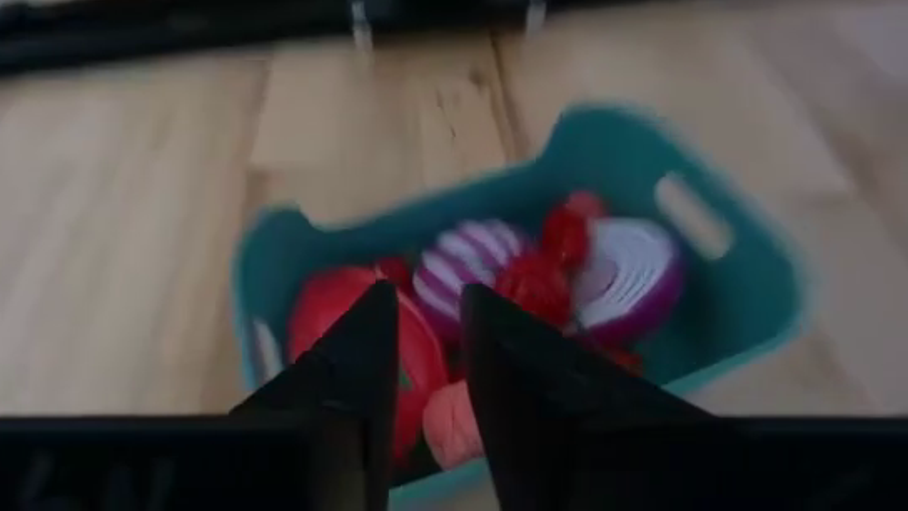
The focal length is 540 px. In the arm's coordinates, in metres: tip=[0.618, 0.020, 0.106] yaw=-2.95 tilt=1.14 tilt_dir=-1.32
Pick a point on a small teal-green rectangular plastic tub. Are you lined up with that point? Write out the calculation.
Small teal-green rectangular plastic tub: at (736, 244)
Where the gripper would land if it went straight down: (442, 418)
Gap right in the picture ≈ 0.093 m
Gap up in the picture ≈ 0.045 m
Picture right, in the arm's axes = (cos(yaw), sin(yaw)) = (cos(-2.95), sin(-2.95)) = (-0.982, -0.190)
Picture up, in the arm's axes = (-sin(yaw), cos(yaw)) = (0.190, -0.982)
Move = gap right * picture right + gap up * picture up = 0.093 * (-0.982, -0.190) + 0.045 * (0.190, -0.982) = (-0.083, -0.062) m
New position = tip + move = (0.618, 0.020) + (-0.083, -0.062) = (0.535, -0.042) m
Distance to move = sqrt((-0.083)^2 + (-0.062)^2) = 0.104 m
Lined up (within 0.02 m)? 0.104 >= 0.02, so no
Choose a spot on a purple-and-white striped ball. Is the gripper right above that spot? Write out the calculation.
Purple-and-white striped ball: at (464, 259)
Where the gripper would land if it went straight down: (442, 418)
Gap right in the picture ≈ 0.011 m
Gap up in the picture ≈ 0.054 m
Picture right, in the arm's axes = (cos(yaw), sin(yaw)) = (cos(-2.95), sin(-2.95)) = (-0.982, -0.190)
Picture up, in the arm's axes = (-sin(yaw), cos(yaw)) = (0.190, -0.982)
Move = gap right * picture right + gap up * picture up = 0.011 * (-0.982, -0.190) + 0.054 * (0.190, -0.982) = (-0.001, -0.055) m
New position = tip + move = (0.618, 0.020) + (-0.001, -0.055) = (0.617, -0.035) m
Distance to move = sqrt((-0.001)^2 + (-0.055)^2) = 0.055 m
Lined up (within 0.02 m)? 0.055 >= 0.02, so no
